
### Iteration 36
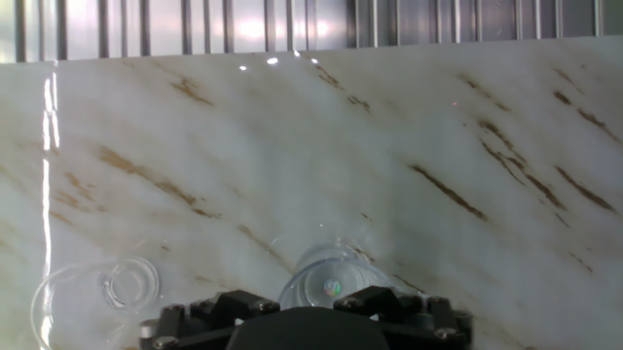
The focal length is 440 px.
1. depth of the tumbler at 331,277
about 41.2 centimeters
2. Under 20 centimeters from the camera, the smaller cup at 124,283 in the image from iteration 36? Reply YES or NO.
NO
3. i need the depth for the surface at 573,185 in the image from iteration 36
about 43.1 centimeters

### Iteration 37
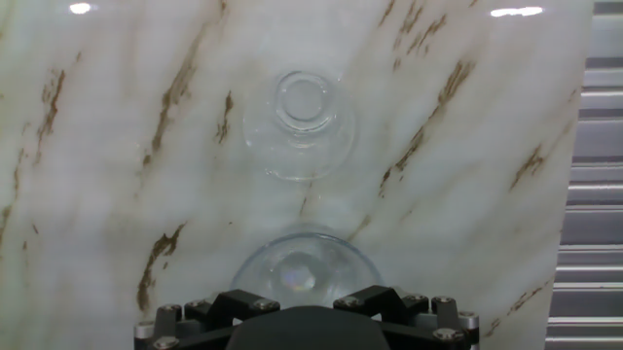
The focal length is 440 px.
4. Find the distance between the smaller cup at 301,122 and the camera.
about 36.0 centimeters

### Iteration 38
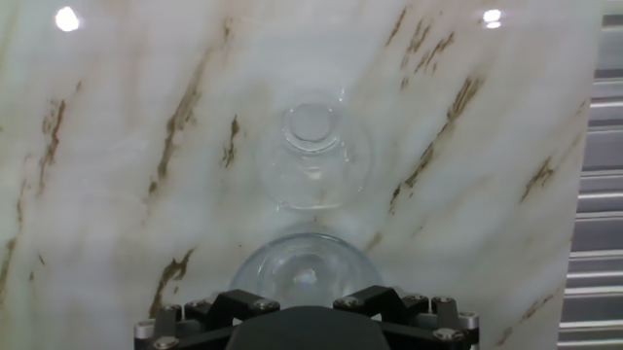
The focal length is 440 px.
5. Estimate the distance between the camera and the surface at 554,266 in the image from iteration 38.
about 39.8 centimeters
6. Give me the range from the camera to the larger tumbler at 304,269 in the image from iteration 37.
about 39.3 centimeters
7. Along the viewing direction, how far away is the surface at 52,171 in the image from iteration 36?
about 42.3 centimeters
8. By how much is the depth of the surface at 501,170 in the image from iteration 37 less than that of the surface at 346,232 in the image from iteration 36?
5.8 centimeters
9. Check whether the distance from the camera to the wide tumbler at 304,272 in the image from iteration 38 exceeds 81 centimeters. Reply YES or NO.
NO
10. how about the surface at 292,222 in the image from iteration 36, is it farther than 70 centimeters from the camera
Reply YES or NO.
NO
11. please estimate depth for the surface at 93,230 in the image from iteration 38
about 38.5 centimeters
